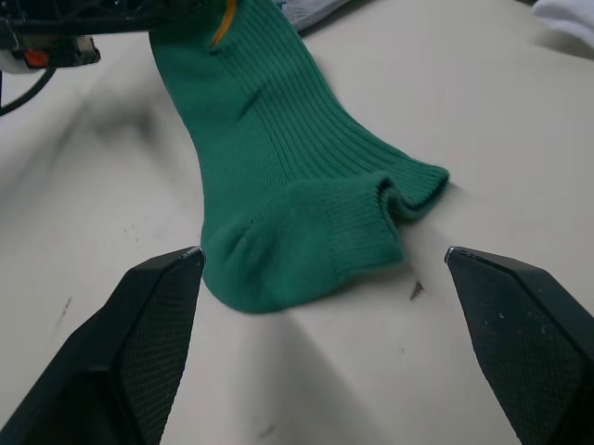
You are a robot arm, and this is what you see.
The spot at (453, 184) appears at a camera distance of 5.0 in.
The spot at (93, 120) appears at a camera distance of 10.6 in.
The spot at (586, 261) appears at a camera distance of 3.9 in.
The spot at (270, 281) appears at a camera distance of 5.1 in.
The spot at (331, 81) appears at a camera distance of 7.4 in.
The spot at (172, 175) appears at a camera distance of 7.7 in.
